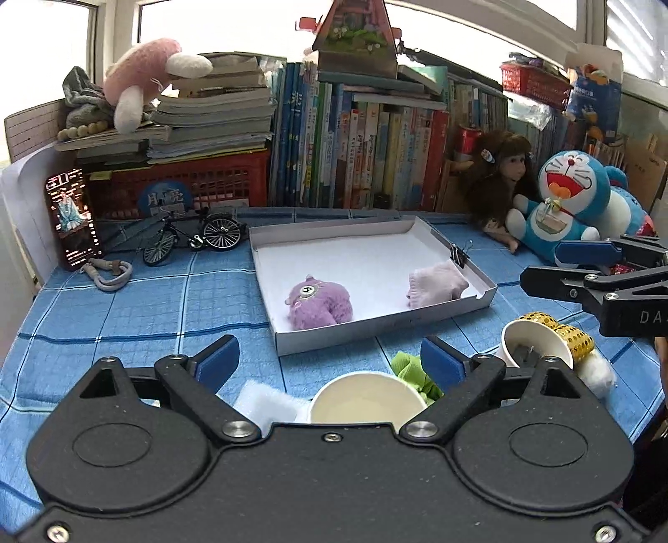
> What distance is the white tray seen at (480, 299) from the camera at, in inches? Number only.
14.7
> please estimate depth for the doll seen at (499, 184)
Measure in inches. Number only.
22.1
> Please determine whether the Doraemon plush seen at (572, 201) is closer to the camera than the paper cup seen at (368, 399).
no
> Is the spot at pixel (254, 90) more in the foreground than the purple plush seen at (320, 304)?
no
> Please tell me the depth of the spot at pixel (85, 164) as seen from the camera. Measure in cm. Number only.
39.1
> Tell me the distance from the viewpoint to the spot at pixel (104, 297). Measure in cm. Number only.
34.1
